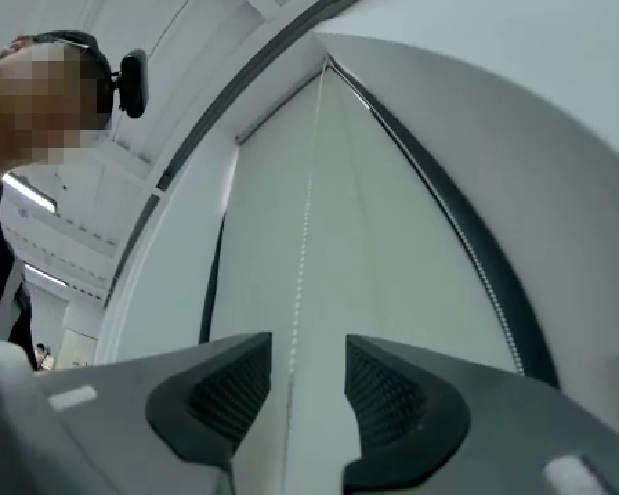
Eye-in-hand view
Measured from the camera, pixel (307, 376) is 35.7 cm away.
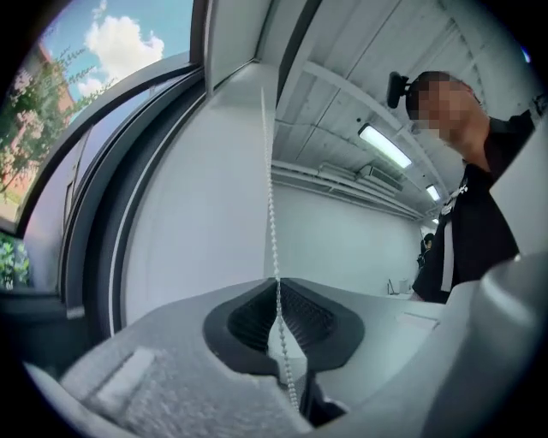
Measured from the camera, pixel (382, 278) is 216.7 cm away.
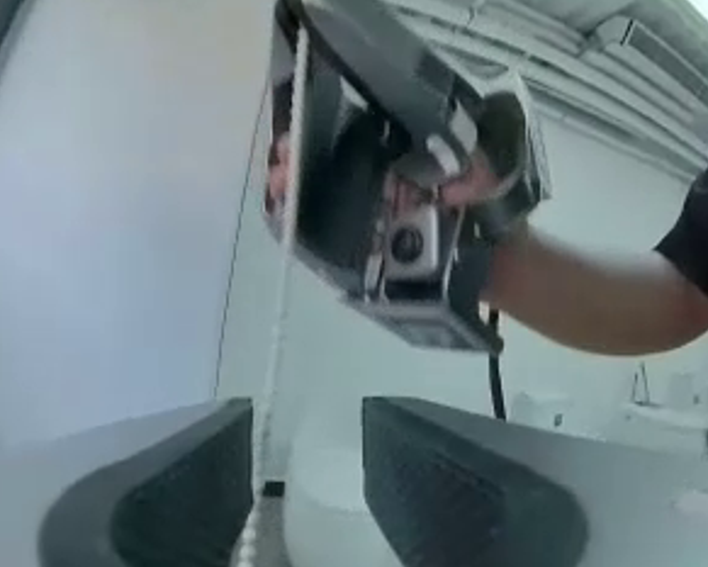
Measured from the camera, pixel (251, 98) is 24.9 cm away.
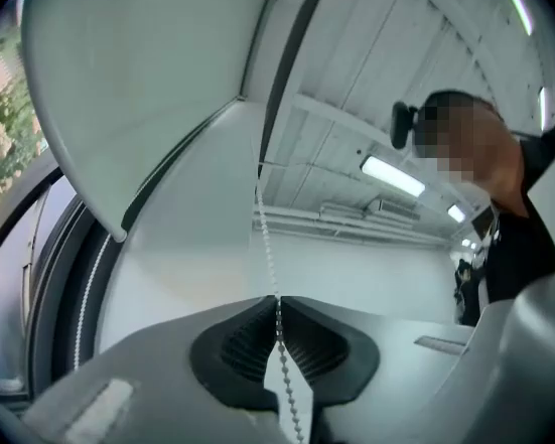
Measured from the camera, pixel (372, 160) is 129.8 cm away.
